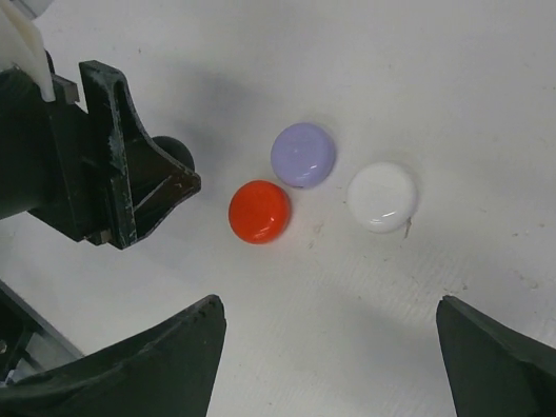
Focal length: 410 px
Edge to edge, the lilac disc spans 0.048 m.
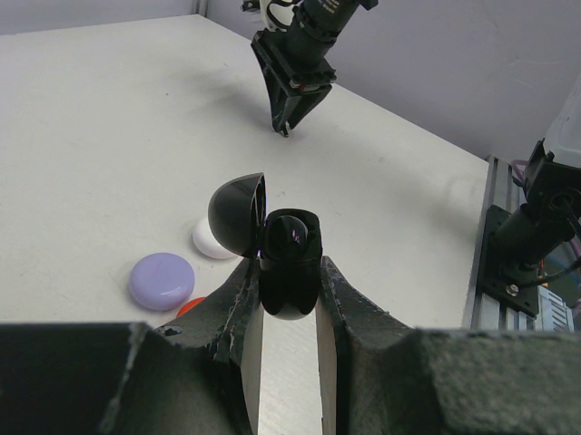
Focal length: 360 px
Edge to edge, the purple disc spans 0.047 m.
